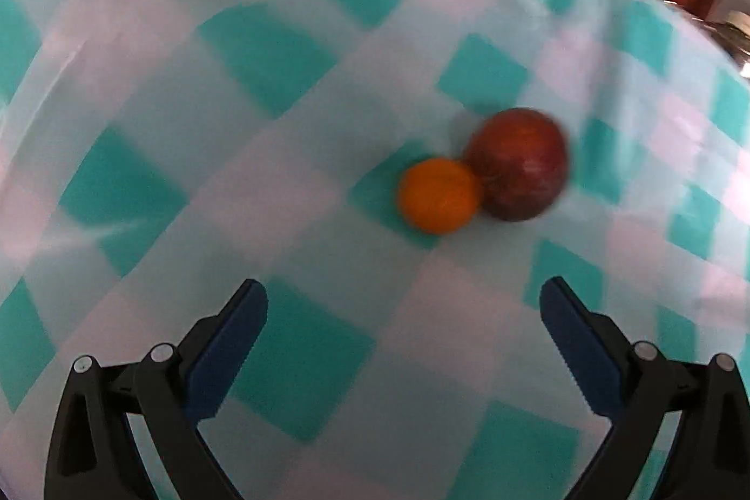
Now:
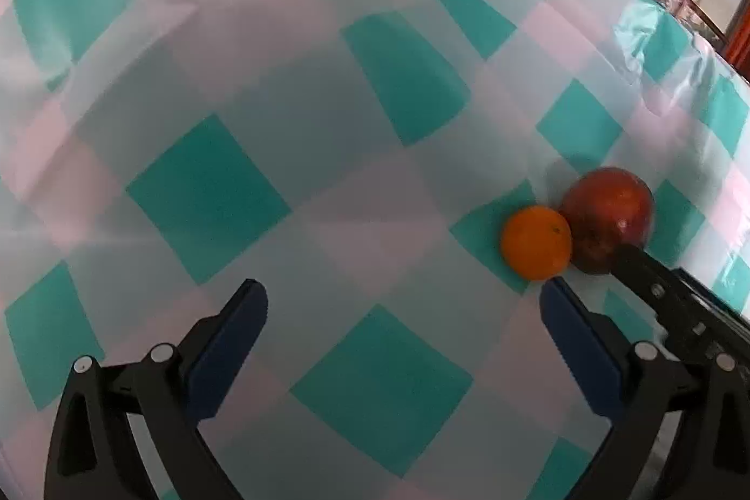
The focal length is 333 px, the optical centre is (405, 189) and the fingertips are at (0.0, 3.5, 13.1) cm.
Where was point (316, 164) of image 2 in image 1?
[202, 153]
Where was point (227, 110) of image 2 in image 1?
[120, 119]
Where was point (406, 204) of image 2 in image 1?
[294, 177]
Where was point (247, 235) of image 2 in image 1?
[156, 226]
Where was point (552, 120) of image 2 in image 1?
[449, 74]
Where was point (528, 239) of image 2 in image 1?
[427, 194]
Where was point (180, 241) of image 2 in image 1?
[106, 242]
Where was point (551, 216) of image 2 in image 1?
[451, 166]
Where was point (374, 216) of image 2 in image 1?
[266, 192]
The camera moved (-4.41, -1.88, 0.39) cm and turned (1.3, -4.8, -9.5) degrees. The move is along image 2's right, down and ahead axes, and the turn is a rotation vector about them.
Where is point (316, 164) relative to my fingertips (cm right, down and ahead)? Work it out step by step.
Match in image 1: (202, 153)
Lens distortion: too large to triangulate
Estimated depth ≈ 14.2 cm
Right of the camera = (x − centre x) × depth / focal length = (316 − 405) × 14.2 / 333 = -3.8 cm
Down from the camera = (y − centre y) × depth / focal length = (164 − 189) × 14.2 / 333 = -1.1 cm
From the fingertips = (right, down, depth) − fingertips = (-3.8, -1.1, 14.2) − (0.0, 3.5, 13.1) = (-3.8, -4.6, 1.1) cm
If I closed now, would that point be between the fingertips? no
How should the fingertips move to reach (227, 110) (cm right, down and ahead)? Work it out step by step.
Match in image 1: (120, 119)
Lens distortion: too large to triangulate
Estimated depth ≈ 11.6 cm
Right of the camera ≈ -7.1 cm
Down from the camera ≈ -3.1 cm
From the fingertips = (right, down, depth) − fingertips = (-7.1, -3.1, 11.6) − (0.0, 3.5, 13.1) = (-7.1, -6.6, -1.5) cm
If I closed now, would that point be between the fingertips? no
